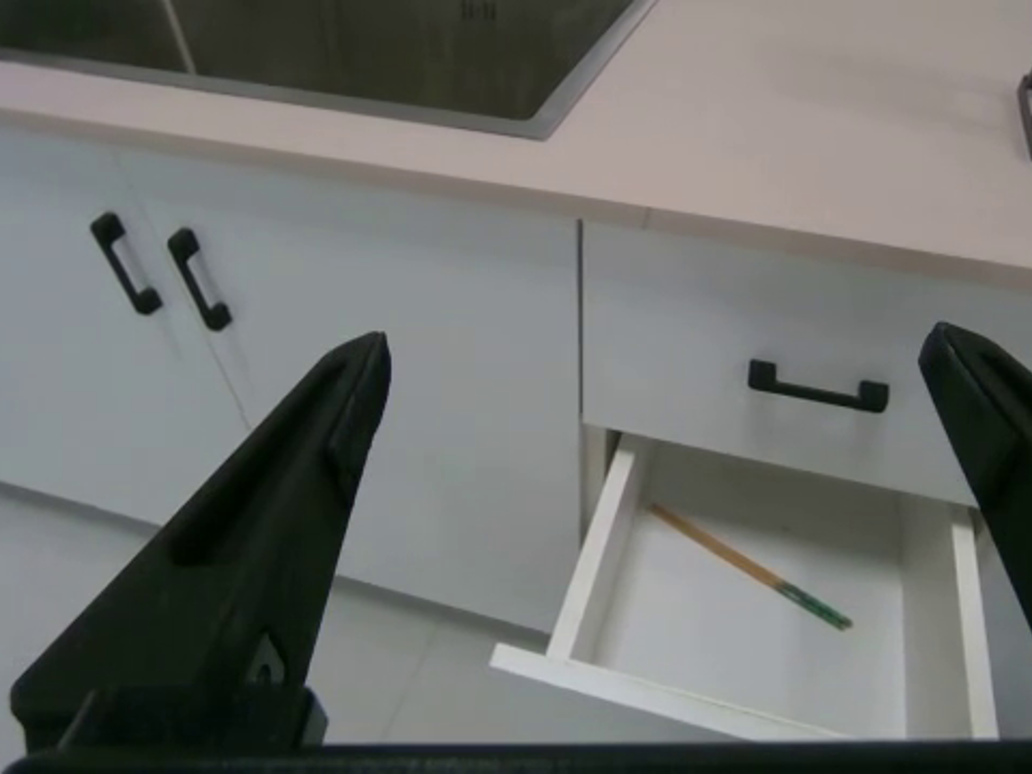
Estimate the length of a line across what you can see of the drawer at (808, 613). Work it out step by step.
Actual span ≈ 33.2 cm
Edges: (578, 565), (986, 651)
Span in pixels = √((986 - 578)² + (651 - 565)²) = 417 px
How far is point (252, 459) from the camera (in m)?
0.092
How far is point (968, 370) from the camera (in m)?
0.118
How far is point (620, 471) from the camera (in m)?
0.638
